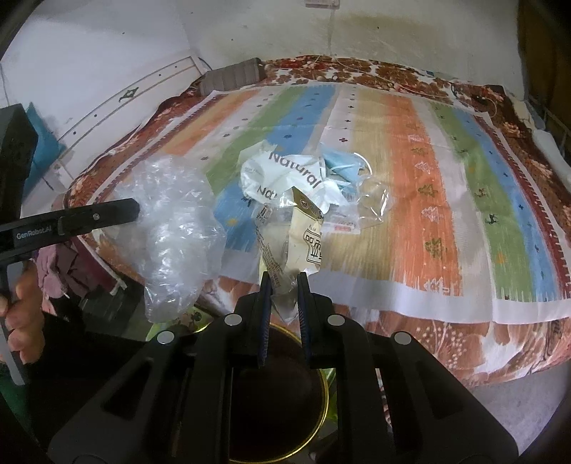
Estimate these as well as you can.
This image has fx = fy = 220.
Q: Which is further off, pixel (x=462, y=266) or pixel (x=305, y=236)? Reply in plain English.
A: Pixel (x=462, y=266) sits farther back.
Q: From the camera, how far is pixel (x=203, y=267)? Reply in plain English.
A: 14.1 cm.
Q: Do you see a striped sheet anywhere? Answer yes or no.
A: Yes.
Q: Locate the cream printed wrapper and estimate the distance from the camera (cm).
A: (x=307, y=239), 13.0 cm
